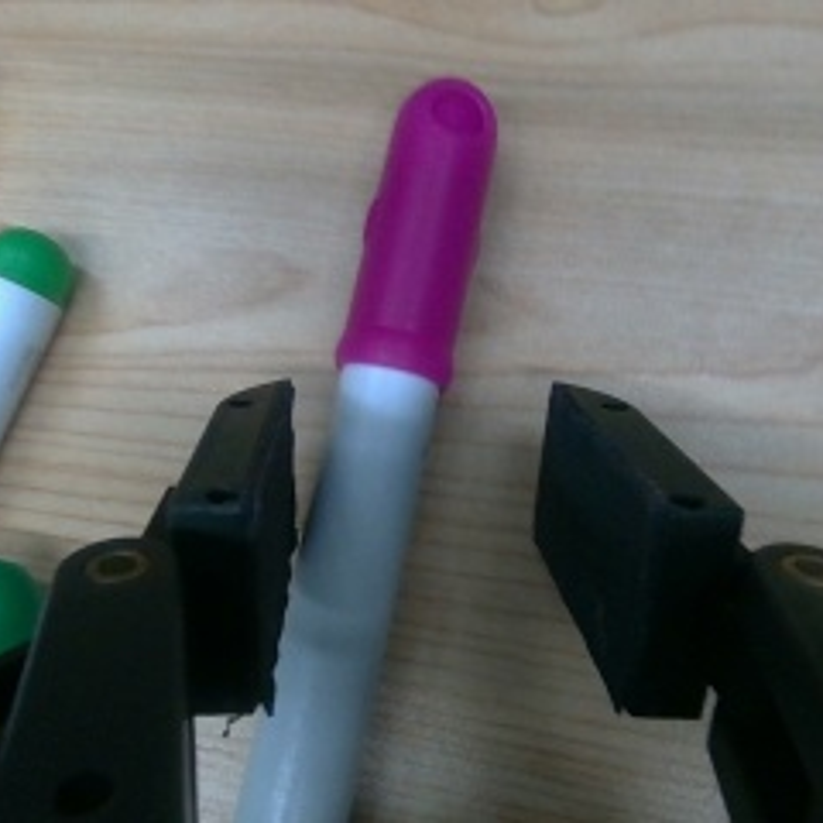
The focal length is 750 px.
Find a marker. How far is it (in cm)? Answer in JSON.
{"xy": [392, 351], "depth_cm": 10.6}
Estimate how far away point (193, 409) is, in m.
0.121
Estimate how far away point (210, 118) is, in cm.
13.1
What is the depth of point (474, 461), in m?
0.114
